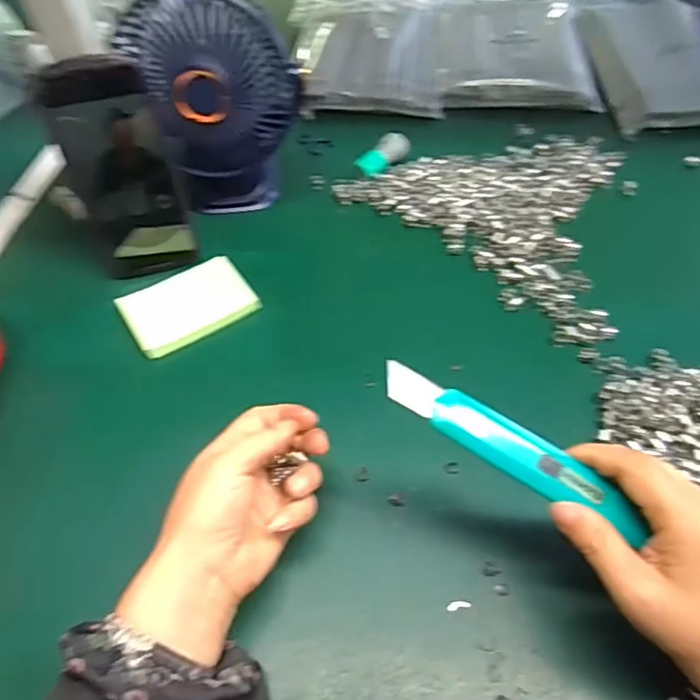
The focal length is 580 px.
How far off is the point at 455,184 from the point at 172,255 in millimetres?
283

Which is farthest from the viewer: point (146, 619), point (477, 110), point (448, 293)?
point (477, 110)

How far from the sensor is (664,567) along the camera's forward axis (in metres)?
0.25

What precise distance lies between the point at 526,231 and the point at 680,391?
0.19 metres

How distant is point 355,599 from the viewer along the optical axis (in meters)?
0.34

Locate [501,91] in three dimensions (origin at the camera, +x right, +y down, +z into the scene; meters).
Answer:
(0.178, -0.301, 0.689)

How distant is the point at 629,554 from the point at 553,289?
0.27 meters

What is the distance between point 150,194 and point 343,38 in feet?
1.38

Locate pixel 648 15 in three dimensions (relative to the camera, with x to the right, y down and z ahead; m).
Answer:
(0.394, -0.440, 0.781)

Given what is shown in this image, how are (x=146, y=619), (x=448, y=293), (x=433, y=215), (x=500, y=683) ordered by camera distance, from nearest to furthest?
(x=146, y=619)
(x=500, y=683)
(x=448, y=293)
(x=433, y=215)

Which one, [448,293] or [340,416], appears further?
[448,293]

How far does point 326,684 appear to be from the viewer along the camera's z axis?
303mm

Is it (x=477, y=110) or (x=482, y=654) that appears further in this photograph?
(x=477, y=110)

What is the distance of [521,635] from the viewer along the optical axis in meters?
0.32

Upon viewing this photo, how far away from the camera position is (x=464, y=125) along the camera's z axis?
0.66m

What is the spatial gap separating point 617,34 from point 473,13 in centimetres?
18.8

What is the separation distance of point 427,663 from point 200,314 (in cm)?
31.0

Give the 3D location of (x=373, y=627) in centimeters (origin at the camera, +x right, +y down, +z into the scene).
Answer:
(1.4, 16.1, 32.5)

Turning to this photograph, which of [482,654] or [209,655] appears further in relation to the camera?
[482,654]

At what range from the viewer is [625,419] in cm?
39.4

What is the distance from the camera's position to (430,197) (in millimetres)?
574

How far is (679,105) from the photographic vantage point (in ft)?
2.14

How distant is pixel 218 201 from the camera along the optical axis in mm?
571
